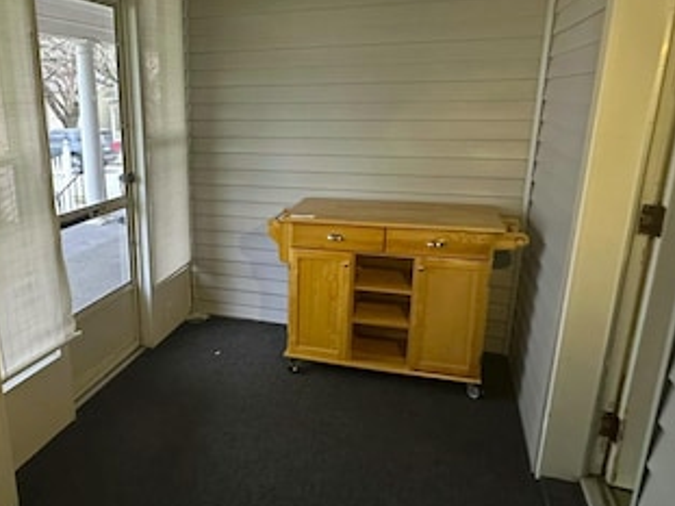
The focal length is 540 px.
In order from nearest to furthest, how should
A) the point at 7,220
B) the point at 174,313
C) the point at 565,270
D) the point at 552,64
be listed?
the point at 7,220
the point at 565,270
the point at 552,64
the point at 174,313

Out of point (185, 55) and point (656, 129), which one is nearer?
point (656, 129)

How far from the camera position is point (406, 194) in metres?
3.20

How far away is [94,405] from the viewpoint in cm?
249

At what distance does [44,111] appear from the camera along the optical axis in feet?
6.36

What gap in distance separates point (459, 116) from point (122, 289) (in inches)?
81.6

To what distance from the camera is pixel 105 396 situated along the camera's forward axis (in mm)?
2579

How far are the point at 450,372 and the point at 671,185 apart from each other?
130cm

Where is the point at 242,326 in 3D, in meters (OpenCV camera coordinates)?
(-0.66, 0.49, 3.49)

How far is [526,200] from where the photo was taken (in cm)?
310

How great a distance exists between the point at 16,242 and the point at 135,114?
3.67 feet

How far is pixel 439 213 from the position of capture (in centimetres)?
292

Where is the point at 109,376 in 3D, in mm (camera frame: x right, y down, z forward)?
(-1254, 676, 2733)

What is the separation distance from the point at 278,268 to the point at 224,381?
89cm

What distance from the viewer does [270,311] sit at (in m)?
3.55

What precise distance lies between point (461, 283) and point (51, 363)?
1939 mm

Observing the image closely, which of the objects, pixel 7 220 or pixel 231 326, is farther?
pixel 231 326

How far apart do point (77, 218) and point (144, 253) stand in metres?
0.58

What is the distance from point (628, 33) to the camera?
1924mm

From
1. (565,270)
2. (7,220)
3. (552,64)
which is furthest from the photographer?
(552,64)

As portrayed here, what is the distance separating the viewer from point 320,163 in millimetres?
3224

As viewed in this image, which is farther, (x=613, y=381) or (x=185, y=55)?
(x=185, y=55)

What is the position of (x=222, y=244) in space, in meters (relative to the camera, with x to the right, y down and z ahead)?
(-0.79, -0.06, 3.46)
